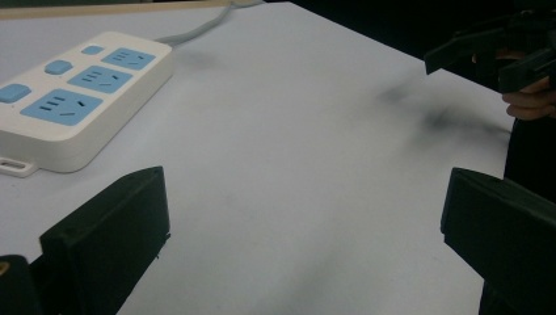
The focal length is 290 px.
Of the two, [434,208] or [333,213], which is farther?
[434,208]

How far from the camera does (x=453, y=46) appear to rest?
0.310m

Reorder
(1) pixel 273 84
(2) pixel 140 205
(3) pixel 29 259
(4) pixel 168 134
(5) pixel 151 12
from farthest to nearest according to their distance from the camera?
1. (5) pixel 151 12
2. (1) pixel 273 84
3. (4) pixel 168 134
4. (3) pixel 29 259
5. (2) pixel 140 205

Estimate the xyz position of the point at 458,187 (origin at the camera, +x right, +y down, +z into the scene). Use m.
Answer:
(0.049, 0.008, 0.077)

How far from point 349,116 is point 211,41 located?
0.217 metres

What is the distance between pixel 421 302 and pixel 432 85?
0.373m

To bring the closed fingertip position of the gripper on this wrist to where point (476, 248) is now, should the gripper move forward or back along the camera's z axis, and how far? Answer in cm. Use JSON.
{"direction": "back", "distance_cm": 4.1}

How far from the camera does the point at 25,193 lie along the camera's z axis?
0.559 ft

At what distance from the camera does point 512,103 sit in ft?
1.002

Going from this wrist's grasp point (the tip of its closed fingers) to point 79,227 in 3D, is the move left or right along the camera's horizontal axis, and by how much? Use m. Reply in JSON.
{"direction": "left", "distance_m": 0.049}

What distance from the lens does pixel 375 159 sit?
0.896 ft

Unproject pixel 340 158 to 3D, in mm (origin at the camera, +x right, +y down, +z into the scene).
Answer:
(57, 0, 263)

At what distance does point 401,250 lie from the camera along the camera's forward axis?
0.201 m

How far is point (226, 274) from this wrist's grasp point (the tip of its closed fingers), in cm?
8.5

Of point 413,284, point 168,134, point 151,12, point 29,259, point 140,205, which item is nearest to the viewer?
point 140,205

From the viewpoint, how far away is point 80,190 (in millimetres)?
180

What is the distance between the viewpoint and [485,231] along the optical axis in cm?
7.0

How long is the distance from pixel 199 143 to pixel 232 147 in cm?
2.7

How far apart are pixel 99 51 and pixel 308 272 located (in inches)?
9.85

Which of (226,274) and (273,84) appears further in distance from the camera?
(273,84)

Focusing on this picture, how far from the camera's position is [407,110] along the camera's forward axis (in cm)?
36.4

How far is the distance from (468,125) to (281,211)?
0.311 metres

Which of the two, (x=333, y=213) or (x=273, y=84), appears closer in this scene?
(x=333, y=213)

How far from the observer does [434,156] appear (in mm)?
298

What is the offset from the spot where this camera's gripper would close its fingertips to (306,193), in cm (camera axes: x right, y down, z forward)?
(1.2, 2.0, 10.7)

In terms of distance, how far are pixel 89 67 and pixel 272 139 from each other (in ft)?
0.522

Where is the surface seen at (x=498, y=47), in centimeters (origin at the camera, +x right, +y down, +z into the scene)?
(23.1, -11.5, 29.6)
